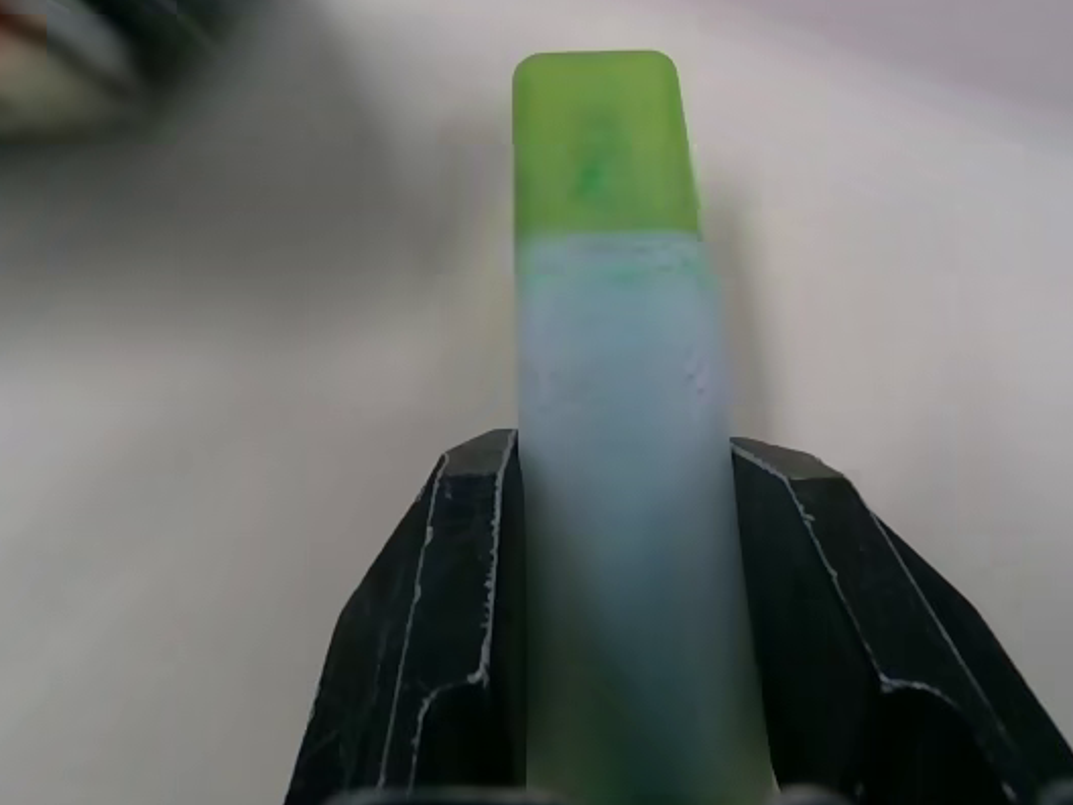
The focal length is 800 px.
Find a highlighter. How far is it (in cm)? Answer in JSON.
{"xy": [614, 436], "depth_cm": 8.5}
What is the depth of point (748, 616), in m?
0.081
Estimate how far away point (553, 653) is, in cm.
7.8
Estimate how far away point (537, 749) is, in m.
0.076
